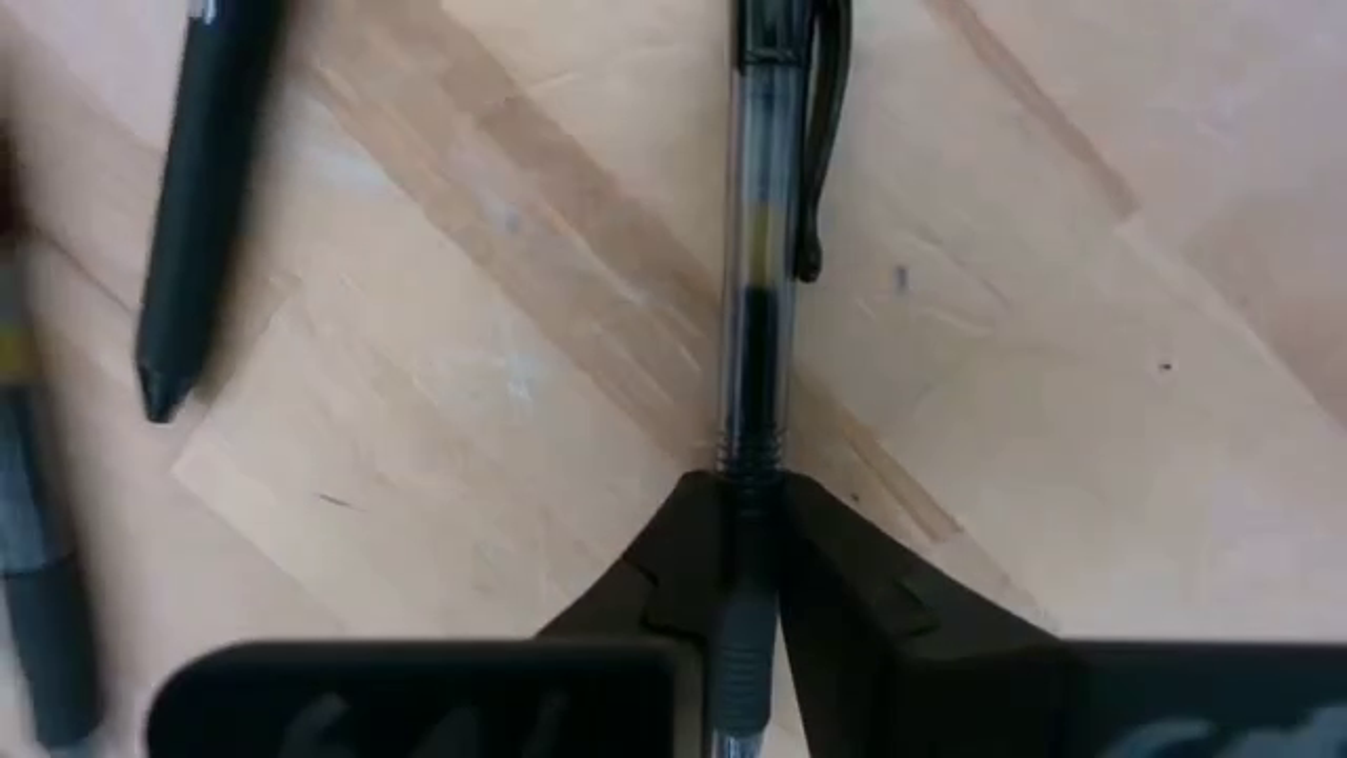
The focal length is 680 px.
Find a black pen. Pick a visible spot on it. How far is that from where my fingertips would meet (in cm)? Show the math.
Where the fingertips would meet: pixel (742, 498), depth ≈ 10.9 cm
Black pen: pixel (198, 186), depth ≈ 7.9 cm
Forward = object depth − fingertip depth = 7.9 − 10.9 = -3.0 cm
Right of the fingertips ≈ -6.7 cm
Down from the fingertips ≈ -4.1 cm
Total distance = √(forward² + right² + down²) = √((-3.0)² + (-6.7)² + (-4.1)²) = 8.4 cm
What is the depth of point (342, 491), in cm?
9.5
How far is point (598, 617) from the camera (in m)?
0.06
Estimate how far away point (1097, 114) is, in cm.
7.6
